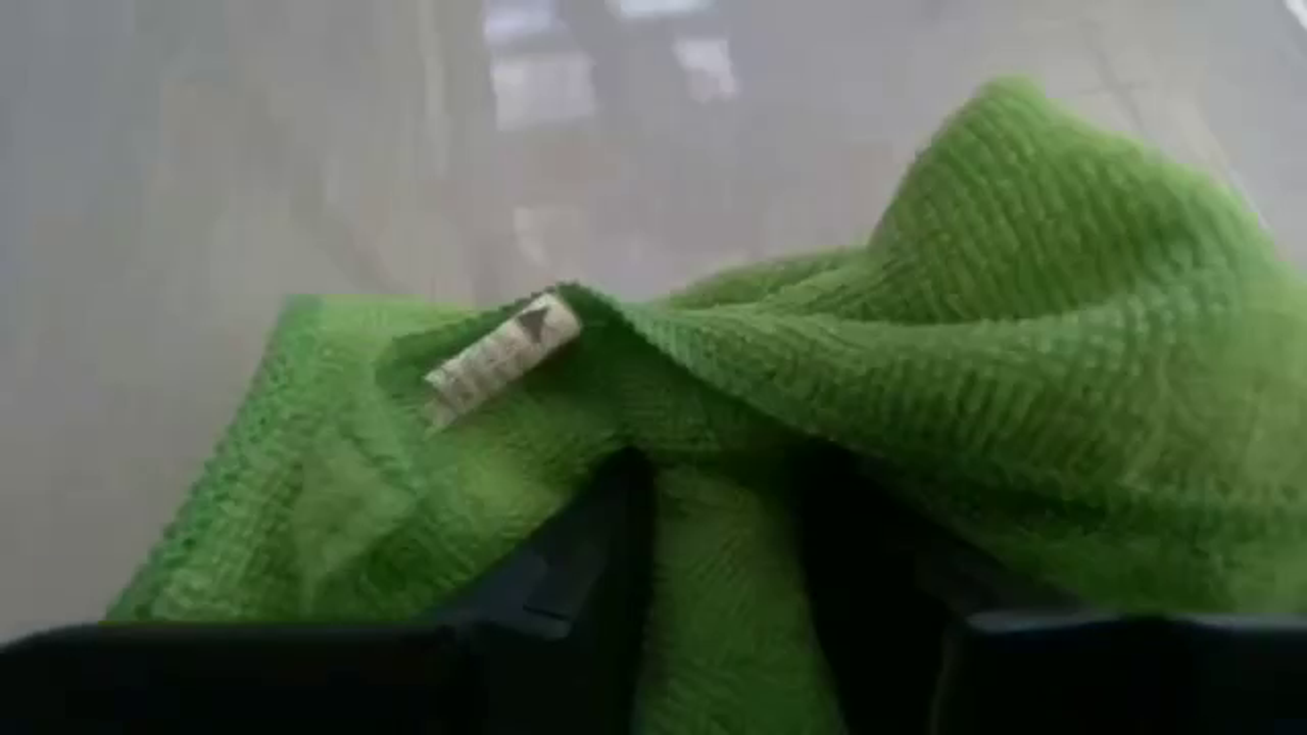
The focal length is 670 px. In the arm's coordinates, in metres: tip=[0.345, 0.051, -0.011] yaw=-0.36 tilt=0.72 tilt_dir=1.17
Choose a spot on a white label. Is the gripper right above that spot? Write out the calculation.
White label: pixel (501, 354)
Going straight down, the gripper lands at: (730, 484)
Gap right in the picture ≈ -0.034 m
Gap up in the picture ≈ 0.015 m
Picture right, in the arm's axes = (cos(yaw), sin(yaw)) = (cos(-0.36), sin(-0.36)) = (0.936, -0.352)
Picture up, in the arm's axes = (-sin(yaw), cos(yaw)) = (0.352, 0.936)
Move = gap right * picture right + gap up * picture up = -0.034 * (0.936, -0.352) + 0.015 * (0.352, 0.936) = (-0.027, 0.026) m
Target = tip + move = (0.345, 0.051) + (-0.027, 0.026) = (0.318, 0.077) m
Distance to move = sqrt((-0.027)^2 + 0.026^2) = 0.037 m
Lined up (within 0.02 m)? 0.037 >= 0.02, so no
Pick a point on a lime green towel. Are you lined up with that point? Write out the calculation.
Lime green towel: pixel (719, 535)
Going straight down, the gripper lands at: (730, 484)
Gap right in the picture ≈ -0.004 m
Gap up in the picture ≈ -0.010 m
Picture right, in the arm's axes = (cos(yaw), sin(yaw)) = (cos(-0.36), sin(-0.36)) = (0.936, -0.352)
Picture up, in the arm's axes = (-sin(yaw), cos(yaw)) = (0.352, 0.936)
Move = gap right * picture right + gap up * picture up = -0.004 * (0.936, -0.352) + (-0.010) * (0.352, 0.936) = (-0.007, -0.008) m
Target = tip + move = (0.345, 0.051) + (-0.007, -0.008) = (0.338, 0.043) m
Distance to move = sqrt((-0.007)^2 + (-0.008)^2) = 0.011 m
Lined up (within 0.02 m)? 0.011 < 0.02, so yes
